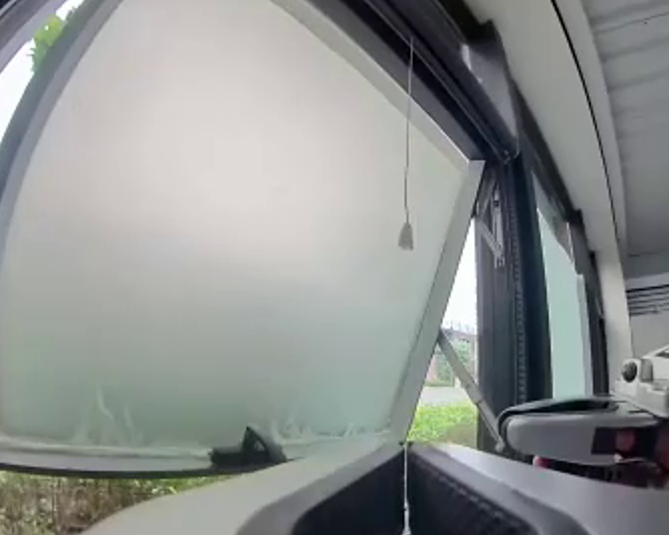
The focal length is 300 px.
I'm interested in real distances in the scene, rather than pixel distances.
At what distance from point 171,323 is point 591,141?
209.4 centimetres

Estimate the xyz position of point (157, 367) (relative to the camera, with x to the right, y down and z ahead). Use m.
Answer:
(-0.254, 0.134, 0.400)

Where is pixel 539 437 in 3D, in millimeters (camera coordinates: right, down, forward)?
(133, 114, 152)

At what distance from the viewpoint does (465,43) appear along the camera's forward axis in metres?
0.998

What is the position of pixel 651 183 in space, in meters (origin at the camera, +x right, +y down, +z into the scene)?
(2.568, -0.805, 1.642)

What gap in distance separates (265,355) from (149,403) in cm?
19.0

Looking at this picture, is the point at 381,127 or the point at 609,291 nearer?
the point at 381,127

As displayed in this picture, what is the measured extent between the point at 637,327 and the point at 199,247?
3418 millimetres

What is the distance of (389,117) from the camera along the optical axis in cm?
58.2

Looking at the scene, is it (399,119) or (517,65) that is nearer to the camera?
(399,119)

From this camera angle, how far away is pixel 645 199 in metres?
1.815

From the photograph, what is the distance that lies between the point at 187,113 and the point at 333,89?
0.810 feet

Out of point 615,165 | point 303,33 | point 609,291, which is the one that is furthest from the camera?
point 609,291

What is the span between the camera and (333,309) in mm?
561

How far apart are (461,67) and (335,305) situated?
0.525 m

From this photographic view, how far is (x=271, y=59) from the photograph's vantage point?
0.437 m

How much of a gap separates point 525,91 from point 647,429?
1.620m

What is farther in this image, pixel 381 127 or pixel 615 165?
pixel 615 165

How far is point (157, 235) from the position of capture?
392 mm

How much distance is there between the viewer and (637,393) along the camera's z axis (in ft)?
0.466

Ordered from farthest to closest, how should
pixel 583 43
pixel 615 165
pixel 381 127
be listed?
1. pixel 615 165
2. pixel 583 43
3. pixel 381 127

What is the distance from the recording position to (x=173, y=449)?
0.403 metres

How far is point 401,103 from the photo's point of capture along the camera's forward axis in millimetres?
584
